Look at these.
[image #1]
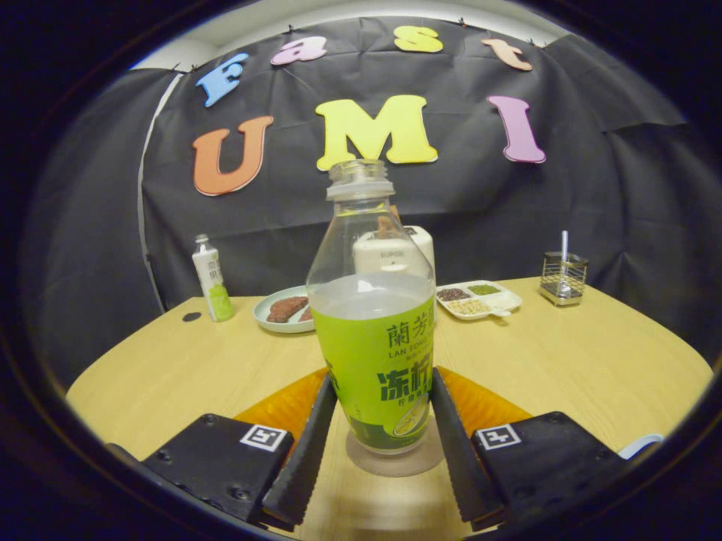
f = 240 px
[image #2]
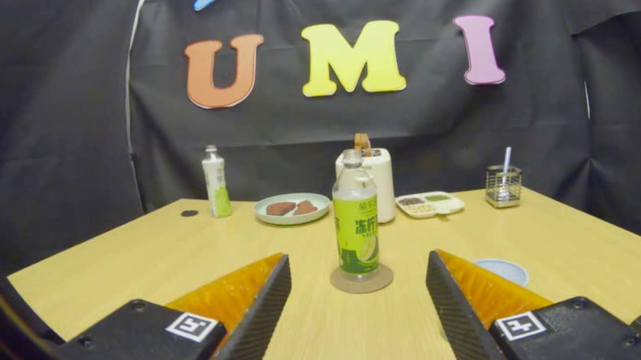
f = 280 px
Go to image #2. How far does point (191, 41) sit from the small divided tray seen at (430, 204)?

105 cm

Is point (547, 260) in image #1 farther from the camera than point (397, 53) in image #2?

Nope

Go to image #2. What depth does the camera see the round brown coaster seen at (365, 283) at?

38 cm

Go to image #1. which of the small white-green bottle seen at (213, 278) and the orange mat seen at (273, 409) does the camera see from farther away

The small white-green bottle

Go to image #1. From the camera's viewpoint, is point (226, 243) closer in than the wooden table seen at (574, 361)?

Nope

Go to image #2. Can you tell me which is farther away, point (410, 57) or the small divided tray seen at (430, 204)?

Point (410, 57)

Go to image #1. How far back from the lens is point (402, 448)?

12 cm

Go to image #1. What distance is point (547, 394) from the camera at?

17 cm

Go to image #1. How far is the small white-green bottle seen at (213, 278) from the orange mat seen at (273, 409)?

46 cm

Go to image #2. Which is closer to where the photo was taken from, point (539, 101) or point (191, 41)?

Point (539, 101)

